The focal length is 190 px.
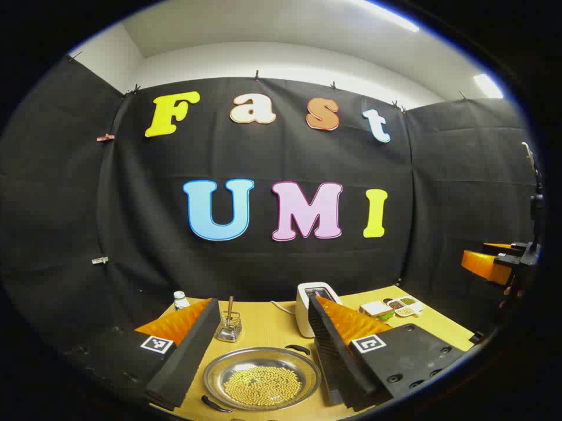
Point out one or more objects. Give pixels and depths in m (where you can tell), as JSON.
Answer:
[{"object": "white toaster", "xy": [303, 313]}, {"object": "stick", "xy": [230, 306], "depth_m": 0.560}, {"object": "wooden table", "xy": [270, 330], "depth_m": 0.558}, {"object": "small bottle", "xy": [180, 300], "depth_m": 0.483}, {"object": "shallow steel pot", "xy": [261, 380]}]

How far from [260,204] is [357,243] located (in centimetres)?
57.1

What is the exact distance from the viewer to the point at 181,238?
798 millimetres

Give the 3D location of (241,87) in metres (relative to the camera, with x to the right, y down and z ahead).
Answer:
(-0.207, -0.817, 0.851)

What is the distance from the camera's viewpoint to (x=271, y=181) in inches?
34.59

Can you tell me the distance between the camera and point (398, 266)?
100.7 centimetres

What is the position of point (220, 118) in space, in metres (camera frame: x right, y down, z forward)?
(-0.304, -0.550, 0.833)

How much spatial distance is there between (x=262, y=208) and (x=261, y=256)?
0.264 meters

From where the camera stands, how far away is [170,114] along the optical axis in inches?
30.16

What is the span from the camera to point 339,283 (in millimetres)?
937

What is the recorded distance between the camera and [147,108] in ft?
2.411

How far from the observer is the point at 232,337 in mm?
464

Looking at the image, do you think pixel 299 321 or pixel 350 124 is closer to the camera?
pixel 299 321

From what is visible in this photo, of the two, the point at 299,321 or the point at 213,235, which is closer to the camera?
the point at 299,321

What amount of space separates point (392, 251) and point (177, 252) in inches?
48.10

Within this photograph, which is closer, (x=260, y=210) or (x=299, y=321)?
(x=299, y=321)

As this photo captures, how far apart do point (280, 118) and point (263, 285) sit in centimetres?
98.8

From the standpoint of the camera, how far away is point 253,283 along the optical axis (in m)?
0.870
